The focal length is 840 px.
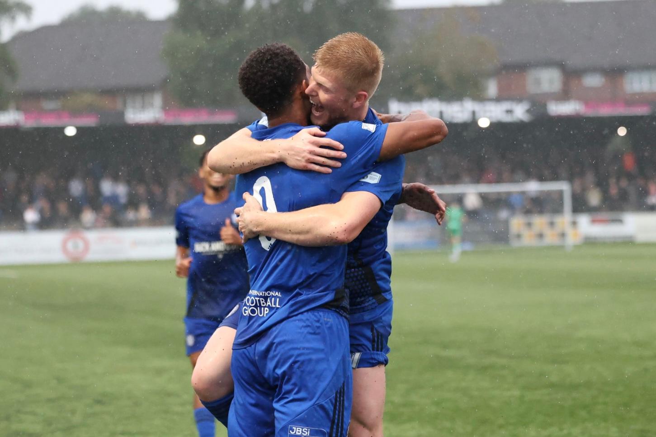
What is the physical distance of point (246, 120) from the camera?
31078 millimetres

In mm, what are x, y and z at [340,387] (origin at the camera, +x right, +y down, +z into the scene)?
(40, 552, 2742)

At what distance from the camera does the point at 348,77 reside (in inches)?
113

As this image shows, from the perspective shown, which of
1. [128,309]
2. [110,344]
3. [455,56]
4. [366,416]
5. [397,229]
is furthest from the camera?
[455,56]

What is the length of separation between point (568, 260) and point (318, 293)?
19.7 meters

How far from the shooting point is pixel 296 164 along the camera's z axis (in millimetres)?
2760

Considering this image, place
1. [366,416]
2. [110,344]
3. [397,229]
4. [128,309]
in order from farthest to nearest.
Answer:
1. [397,229]
2. [128,309]
3. [110,344]
4. [366,416]

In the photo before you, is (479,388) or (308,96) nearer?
(308,96)

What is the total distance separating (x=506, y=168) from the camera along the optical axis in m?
34.5

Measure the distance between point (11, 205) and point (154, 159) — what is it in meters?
6.40

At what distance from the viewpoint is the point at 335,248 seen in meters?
2.81

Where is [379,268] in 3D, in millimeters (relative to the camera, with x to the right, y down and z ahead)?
(206, 199, 3354)

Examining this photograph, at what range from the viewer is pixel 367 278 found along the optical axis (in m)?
3.31

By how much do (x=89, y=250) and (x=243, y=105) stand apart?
34.6ft

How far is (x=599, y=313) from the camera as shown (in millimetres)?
11562

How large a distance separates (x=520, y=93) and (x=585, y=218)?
559 inches

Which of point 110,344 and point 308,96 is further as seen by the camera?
point 110,344

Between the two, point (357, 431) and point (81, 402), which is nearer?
point (357, 431)

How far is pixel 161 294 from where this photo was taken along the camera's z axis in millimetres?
15617

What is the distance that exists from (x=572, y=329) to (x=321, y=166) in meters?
8.12

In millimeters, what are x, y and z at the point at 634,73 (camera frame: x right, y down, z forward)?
(14143, -6665, 38625)

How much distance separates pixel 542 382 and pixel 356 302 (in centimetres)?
426

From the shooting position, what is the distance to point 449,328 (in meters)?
10.6
